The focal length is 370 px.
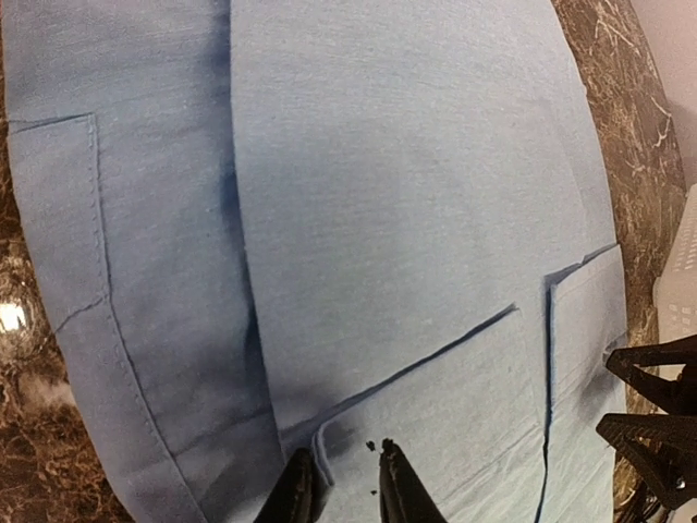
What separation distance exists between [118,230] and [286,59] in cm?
6.6

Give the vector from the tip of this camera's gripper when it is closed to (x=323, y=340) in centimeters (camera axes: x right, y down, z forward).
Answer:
(-0.7, -3.3, 0.7)

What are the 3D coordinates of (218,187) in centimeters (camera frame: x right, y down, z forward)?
(-2.9, -1.8, 8.7)

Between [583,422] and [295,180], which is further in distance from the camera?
[583,422]

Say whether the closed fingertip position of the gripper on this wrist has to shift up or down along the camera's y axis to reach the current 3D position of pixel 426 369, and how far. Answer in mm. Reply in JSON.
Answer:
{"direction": "up", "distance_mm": 20}

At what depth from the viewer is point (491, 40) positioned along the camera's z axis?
0.469ft

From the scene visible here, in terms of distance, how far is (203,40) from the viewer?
85mm

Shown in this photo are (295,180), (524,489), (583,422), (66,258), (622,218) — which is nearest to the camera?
(66,258)

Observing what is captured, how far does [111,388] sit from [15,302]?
0.110ft

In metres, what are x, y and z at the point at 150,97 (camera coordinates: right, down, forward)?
(-0.047, -0.041, 0.079)

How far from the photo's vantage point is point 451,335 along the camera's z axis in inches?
4.73

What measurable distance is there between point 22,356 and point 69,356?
0.016 meters

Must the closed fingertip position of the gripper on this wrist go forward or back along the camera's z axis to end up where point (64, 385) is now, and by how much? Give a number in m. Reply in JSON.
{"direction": "back", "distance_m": 0.019}

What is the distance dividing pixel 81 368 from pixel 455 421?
11.8 centimetres

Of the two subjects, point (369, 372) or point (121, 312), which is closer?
point (121, 312)

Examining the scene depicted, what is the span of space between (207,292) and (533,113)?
0.529ft

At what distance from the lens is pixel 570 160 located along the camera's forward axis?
0.167 metres

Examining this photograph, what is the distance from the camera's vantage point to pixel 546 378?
148mm

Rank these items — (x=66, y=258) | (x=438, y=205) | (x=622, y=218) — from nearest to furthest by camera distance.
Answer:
(x=66, y=258), (x=438, y=205), (x=622, y=218)

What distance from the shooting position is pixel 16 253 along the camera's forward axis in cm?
6.9

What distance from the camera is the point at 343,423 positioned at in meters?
0.101

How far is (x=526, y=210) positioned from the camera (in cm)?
14.4

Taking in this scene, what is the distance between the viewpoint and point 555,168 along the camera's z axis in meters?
0.159

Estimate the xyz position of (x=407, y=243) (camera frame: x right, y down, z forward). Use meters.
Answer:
(0.021, -0.006, 0.113)

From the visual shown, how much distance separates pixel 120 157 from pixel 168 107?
0.017 metres

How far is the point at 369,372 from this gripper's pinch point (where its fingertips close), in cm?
2.7

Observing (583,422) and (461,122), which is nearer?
(461,122)
